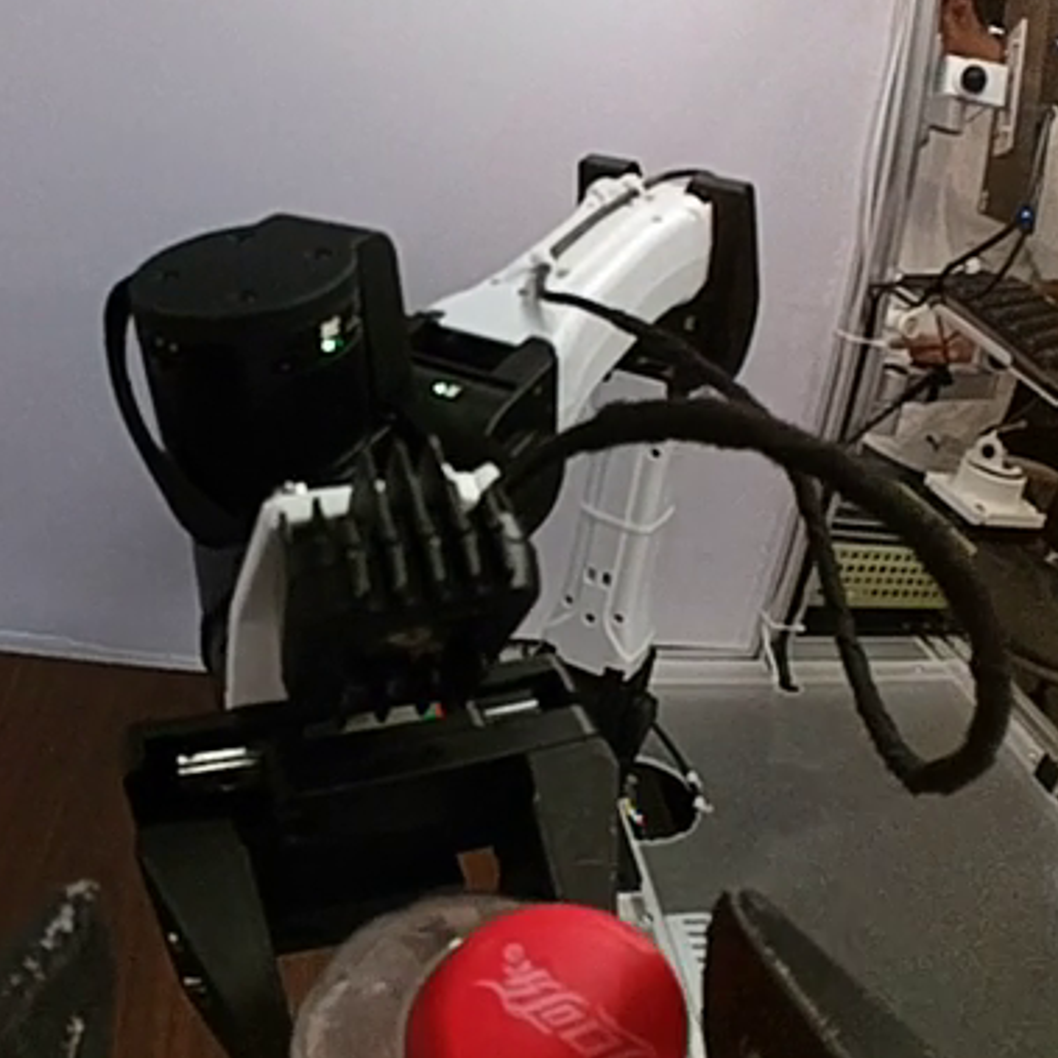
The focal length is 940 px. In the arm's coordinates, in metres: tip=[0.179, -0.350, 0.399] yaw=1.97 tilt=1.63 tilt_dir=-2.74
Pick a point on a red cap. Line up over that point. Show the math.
Red cap: at (545, 1006)
Going straight down, the gripper lands at: (408, 943)
Error right in the image ≈ 0.014 m
Error up in the image ≈ -0.009 m
Image right, in the arm's axes = (cos(yaw), sin(yaw)) = (cos(1.97), sin(1.97)) = (-0.389, 0.921)
Image up, in the arm's axes = (-sin(yaw), cos(yaw)) = (-0.921, -0.389)
Move = error right × image right + error up × image up = 0.014 × (-0.389, 0.921) + (-0.009) × (-0.921, -0.389) = (0.003, 0.016) m
New position = tip + move = (0.179, -0.350) + (0.003, 0.016) = (0.182, -0.334) m
Length of the move = √(0.003² + 0.016²) = 0.016 m
Lined up before moving (within 0.02 m)? 0.016 < 0.02, so yes
